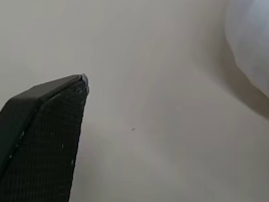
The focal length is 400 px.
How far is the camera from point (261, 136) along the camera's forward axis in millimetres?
126

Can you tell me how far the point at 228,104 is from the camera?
5.22 inches

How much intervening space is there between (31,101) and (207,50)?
81mm

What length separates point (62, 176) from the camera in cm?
8.7

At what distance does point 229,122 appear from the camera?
0.426 ft

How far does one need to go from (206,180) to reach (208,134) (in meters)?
0.015

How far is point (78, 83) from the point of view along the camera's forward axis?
0.099m

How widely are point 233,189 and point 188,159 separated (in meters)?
0.017

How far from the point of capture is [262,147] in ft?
0.408

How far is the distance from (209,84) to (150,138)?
0.028 m

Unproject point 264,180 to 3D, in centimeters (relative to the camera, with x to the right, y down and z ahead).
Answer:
(4.0, 2.4, 11.9)

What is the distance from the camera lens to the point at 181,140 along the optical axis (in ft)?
0.423

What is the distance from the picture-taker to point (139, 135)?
0.131 m

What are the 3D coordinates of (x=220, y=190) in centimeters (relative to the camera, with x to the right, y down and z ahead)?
(2.6, 2.7, 12.0)

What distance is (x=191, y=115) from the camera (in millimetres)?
132

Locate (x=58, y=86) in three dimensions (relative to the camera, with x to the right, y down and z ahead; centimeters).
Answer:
(-1.6, -0.3, 8.9)
